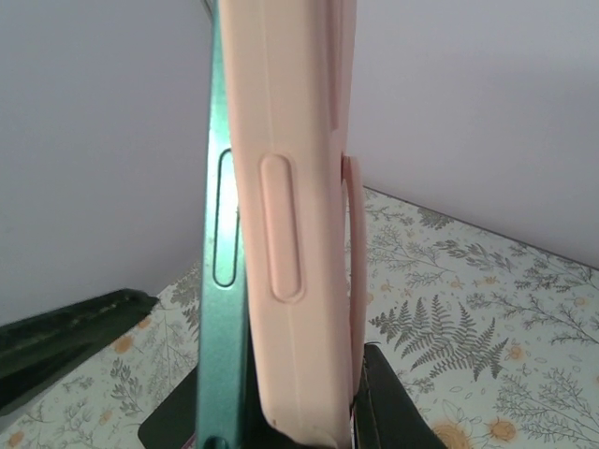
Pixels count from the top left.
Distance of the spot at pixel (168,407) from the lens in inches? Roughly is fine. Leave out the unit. 20
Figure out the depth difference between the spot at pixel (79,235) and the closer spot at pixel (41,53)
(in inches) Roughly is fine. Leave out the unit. 4
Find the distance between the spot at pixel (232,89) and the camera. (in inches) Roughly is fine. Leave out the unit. 2
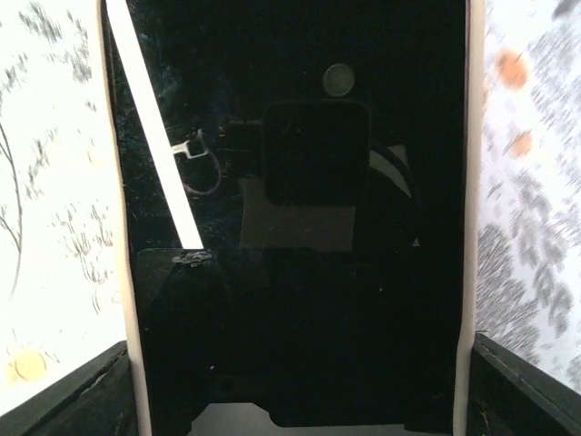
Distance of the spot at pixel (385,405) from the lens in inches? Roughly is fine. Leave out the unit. 3
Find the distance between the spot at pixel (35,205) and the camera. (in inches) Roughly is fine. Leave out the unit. 6
